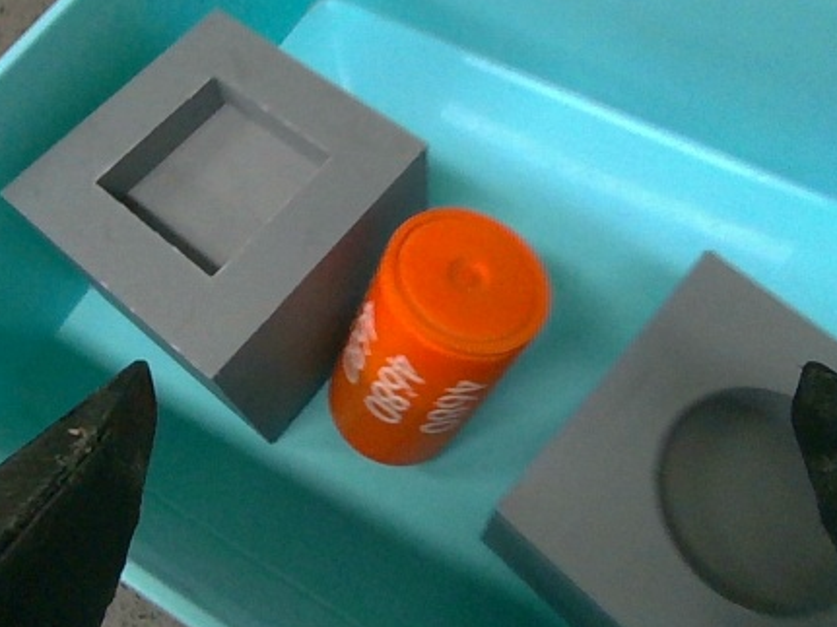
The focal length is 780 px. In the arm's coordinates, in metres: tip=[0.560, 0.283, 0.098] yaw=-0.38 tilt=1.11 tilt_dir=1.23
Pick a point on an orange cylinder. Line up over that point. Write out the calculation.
Orange cylinder: pixel (457, 301)
Where the gripper would land: (456, 574)
Gap right in the picture ≈ 0.002 m
Gap up in the picture ≈ 0.045 m
Picture right, in the arm's axes = (cos(yaw), sin(yaw)) = (cos(-0.38), sin(-0.38)) = (0.929, -0.371)
Picture up, in the arm's axes = (-sin(yaw), cos(yaw)) = (0.371, 0.929)
Move = gap right × picture right + gap up × picture up = 0.002 × (0.929, -0.371) + 0.045 × (0.371, 0.929) = (0.019, 0.041) m
Target = tip + move = (0.560, 0.283) + (0.019, 0.041) = (0.579, 0.324) m
Length of the move = √(0.019² + 0.041²) = 0.045 m
Lined up before moving (within 0.02 m)? 0.045 ≥ 0.02, so no
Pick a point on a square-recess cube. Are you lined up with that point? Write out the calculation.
Square-recess cube: pixel (232, 195)
Where the gripper would land: (456, 574)
Gap right in the picture ≈ -0.065 m
Gap up in the picture ≈ 0.095 m
Picture right, in the arm's axes = (cos(yaw), sin(yaw)) = (cos(-0.38), sin(-0.38)) = (0.929, -0.371)
Picture up, in the arm's axes = (-sin(yaw), cos(yaw)) = (0.371, 0.929)
Move = gap right × picture right + gap up × picture up = -0.065 × (0.929, -0.371) + 0.095 × (0.371, 0.929) = (-0.025, 0.112) m
Target = tip + move = (0.560, 0.283) + (-0.025, 0.112) = (0.535, 0.395) m
Length of the move = √((-0.025)² + 0.112²) = 0.115 m
Lined up (within 0.02 m)? 0.115 ≥ 0.02, so no
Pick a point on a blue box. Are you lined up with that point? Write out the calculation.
Blue box: pixel (647, 78)
Where the gripper would land: (456, 574)
Gap right in the picture ≈ 0.079 m
Gap up in the picture ≈ 0.169 m
Picture right, in the arm's axes = (cos(yaw), sin(yaw)) = (cos(-0.38), sin(-0.38)) = (0.929, -0.371)
Picture up, in the arm's axes = (-sin(yaw), cos(yaw)) = (0.371, 0.929)
Move = gap right × picture right + gap up × picture up = 0.079 × (0.929, -0.371) + 0.169 × (0.371, 0.929) = (0.136, 0.128) m
Target = tip + move = (0.560, 0.283) + (0.136, 0.128) = (0.696, 0.411) m
Length of the move = √(0.136² + 0.128²) = 0.187 m
Lined up (within 0.02 m)? 0.187 ≥ 0.02, so no
